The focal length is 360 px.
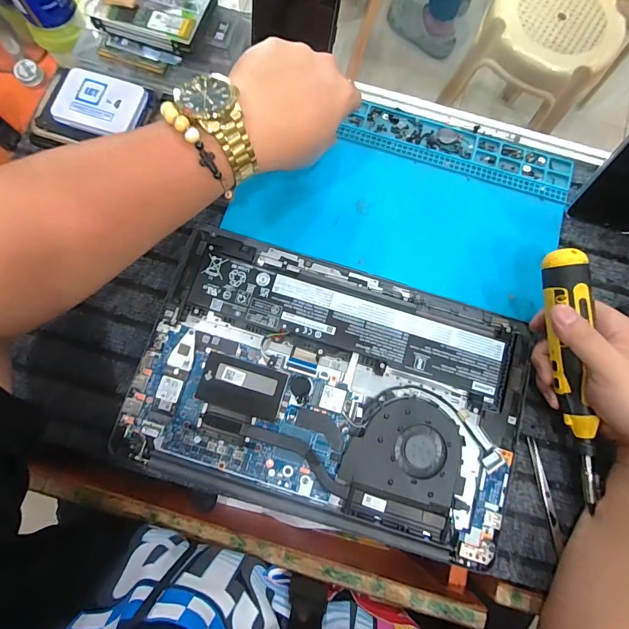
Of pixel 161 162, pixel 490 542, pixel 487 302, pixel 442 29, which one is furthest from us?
pixel 442 29

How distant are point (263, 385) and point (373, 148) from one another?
281 millimetres

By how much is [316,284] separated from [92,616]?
287 mm

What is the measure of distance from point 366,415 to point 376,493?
6.7cm

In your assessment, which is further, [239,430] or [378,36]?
[378,36]

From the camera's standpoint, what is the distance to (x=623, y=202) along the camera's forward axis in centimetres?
38.4

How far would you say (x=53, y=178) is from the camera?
208mm

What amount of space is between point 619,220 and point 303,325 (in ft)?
1.191

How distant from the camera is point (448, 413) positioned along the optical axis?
34.6cm

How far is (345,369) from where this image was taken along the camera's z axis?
13.76 inches

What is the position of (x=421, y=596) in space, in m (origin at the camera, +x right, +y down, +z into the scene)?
(0.097, 0.256, 0.335)

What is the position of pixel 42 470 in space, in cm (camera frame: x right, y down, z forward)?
(-25.5, 14.6, 33.9)

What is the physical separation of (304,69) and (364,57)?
130.5 centimetres

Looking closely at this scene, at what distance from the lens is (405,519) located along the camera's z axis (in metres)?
0.325

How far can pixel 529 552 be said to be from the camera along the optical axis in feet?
1.122

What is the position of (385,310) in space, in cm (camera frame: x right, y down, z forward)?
(6.9, -0.4, 35.4)

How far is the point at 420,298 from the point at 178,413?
0.842ft

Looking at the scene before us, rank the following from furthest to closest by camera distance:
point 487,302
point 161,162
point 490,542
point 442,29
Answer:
point 442,29, point 487,302, point 490,542, point 161,162

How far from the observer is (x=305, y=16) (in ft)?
1.152

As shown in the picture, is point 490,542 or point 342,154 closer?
point 490,542

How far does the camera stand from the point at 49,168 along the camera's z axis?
0.209 m

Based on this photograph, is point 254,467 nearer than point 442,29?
Yes

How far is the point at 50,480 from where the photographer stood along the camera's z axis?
339 mm
